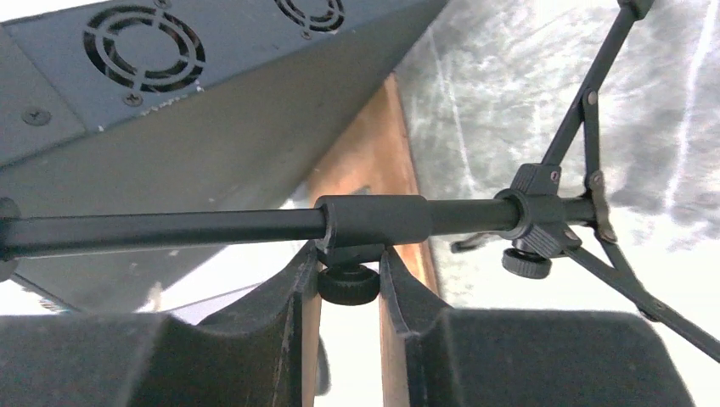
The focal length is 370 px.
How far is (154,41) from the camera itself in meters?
0.131

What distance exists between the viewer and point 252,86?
0.525ft

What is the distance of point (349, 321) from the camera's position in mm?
451

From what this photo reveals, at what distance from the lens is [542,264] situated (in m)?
0.161

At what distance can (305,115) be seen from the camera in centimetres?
25.3

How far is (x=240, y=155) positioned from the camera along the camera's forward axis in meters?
0.227

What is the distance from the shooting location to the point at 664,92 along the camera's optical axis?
0.563 feet

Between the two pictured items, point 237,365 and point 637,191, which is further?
point 637,191

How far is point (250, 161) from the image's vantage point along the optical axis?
0.256 m

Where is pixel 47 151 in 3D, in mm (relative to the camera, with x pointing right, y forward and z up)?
(-92, 105, 15)

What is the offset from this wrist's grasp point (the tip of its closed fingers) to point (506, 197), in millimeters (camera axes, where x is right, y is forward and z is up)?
(66, 10, 21)

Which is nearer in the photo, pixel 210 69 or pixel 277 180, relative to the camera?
pixel 210 69

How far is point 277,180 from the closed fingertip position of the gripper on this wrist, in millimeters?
249

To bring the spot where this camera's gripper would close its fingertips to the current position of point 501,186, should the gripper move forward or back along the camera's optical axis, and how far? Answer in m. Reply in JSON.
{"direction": "forward", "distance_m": 0.106}

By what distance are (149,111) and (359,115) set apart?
0.273m

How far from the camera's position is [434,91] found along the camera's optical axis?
0.303 m

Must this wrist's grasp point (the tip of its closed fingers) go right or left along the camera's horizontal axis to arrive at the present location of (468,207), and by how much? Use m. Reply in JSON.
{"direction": "right", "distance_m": 0.046}

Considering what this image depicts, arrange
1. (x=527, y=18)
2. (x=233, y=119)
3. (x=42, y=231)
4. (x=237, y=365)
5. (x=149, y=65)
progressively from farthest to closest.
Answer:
(x=527, y=18)
(x=233, y=119)
(x=149, y=65)
(x=42, y=231)
(x=237, y=365)

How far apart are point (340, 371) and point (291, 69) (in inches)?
17.71

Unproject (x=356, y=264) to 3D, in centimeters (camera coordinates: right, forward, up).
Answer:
(-0.4, 12.9, -2.2)

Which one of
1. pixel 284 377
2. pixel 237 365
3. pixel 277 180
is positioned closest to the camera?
pixel 237 365

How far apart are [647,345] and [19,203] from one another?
0.515 feet

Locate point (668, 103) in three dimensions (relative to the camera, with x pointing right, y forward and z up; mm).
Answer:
(141, 170, 46)

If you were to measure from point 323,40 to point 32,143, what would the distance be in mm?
117

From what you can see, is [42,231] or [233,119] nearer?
[42,231]

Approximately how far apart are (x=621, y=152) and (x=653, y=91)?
0.031 meters

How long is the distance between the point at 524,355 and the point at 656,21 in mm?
211
